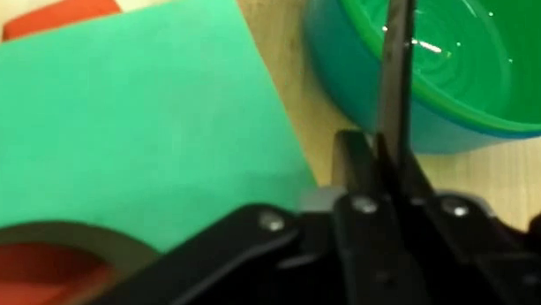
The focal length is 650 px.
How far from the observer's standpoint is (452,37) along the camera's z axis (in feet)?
0.95

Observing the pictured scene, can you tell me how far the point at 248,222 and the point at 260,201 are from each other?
0.04 meters

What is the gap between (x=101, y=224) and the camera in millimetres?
142

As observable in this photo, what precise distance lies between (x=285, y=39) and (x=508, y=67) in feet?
0.32

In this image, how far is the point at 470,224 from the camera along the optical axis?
0.403ft

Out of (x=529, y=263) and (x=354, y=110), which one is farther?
(x=354, y=110)

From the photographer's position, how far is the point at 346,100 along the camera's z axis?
257 mm

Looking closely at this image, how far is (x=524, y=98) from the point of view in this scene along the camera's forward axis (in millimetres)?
268

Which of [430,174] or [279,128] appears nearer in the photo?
[279,128]

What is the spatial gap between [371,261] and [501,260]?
0.068ft

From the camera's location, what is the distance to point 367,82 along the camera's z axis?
0.23 meters

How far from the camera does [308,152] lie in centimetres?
25.8

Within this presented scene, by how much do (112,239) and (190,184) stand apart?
2.1 cm

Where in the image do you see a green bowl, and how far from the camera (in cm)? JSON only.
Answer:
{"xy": [468, 0], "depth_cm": 29.7}

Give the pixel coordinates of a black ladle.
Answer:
(398, 53)

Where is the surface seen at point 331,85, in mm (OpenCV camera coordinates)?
(24, -27, 260)

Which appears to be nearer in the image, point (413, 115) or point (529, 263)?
point (529, 263)

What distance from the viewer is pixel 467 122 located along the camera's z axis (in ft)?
0.72

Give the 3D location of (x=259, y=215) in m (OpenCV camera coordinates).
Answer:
(-0.002, 0.011, 0.120)
